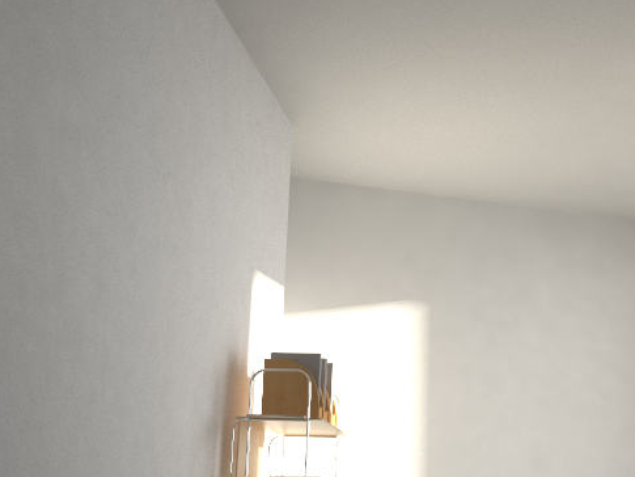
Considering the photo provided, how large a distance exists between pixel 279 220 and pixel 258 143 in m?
0.51

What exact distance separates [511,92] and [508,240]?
1.74m

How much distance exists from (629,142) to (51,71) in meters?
3.68

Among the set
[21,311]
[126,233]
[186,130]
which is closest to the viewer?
[21,311]

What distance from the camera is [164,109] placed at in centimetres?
405

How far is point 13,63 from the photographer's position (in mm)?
2931

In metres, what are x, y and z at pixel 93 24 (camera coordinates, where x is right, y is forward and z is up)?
(-0.67, 3.44, 0.64)

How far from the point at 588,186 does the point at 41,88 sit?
169 inches

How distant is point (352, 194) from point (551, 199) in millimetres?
1198

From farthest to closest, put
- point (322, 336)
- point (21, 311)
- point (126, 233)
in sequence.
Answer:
point (322, 336)
point (126, 233)
point (21, 311)

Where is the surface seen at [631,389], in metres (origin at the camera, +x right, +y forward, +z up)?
(1.87, 6.99, -0.90)

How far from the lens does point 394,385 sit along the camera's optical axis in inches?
260

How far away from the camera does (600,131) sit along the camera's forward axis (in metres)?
5.89

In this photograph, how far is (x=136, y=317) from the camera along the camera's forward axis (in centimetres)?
375

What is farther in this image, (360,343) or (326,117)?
(360,343)

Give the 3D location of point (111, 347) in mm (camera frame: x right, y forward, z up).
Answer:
(-631, 3544, -336)

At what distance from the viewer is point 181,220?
421 centimetres

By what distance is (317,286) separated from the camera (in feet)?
21.8

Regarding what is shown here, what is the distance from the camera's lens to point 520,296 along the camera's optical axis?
6954 millimetres

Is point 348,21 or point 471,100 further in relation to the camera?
point 471,100

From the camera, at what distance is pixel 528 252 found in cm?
704

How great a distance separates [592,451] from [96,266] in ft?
13.9

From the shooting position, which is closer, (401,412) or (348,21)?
(348,21)
